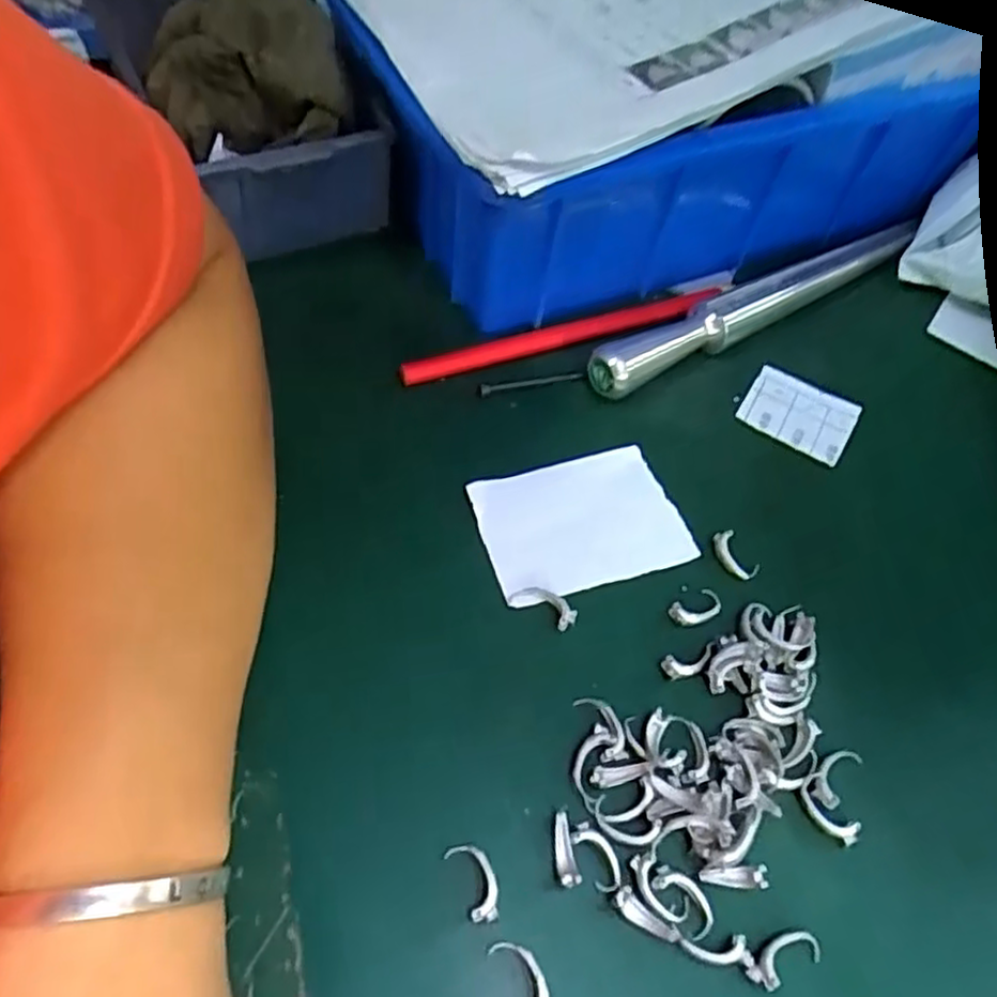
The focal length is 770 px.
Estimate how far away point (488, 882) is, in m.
0.220
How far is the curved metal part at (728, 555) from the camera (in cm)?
28.6
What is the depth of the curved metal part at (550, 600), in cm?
27.1
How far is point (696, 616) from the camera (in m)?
0.273
